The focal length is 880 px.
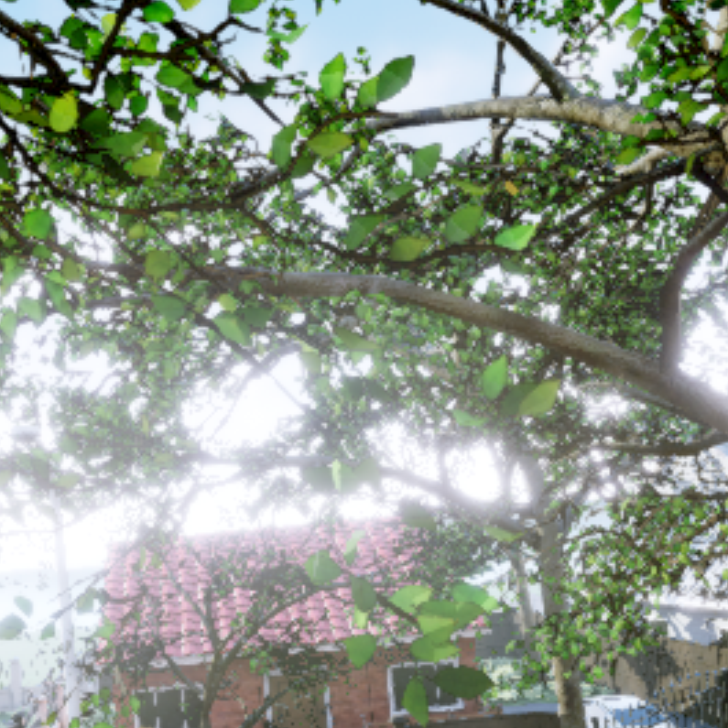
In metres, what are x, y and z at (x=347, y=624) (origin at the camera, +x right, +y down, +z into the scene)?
(-0.51, 7.24, 23.45)

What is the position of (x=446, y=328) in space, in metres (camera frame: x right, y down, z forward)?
(0.74, -0.26, 9.24)

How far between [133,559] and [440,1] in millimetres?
20811

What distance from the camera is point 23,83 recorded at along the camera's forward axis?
8.31 feet

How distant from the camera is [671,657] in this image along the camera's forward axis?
28.4m

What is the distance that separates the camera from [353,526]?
28.6 meters

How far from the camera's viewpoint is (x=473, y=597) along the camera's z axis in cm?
205

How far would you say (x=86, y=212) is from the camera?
7.90 metres

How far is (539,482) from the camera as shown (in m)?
17.4

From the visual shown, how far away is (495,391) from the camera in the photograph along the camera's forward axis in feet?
8.93

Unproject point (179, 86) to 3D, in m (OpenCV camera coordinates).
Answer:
(-0.79, -1.10, 3.78)

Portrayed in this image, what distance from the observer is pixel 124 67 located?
3889 millimetres

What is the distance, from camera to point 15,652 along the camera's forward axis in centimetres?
6725
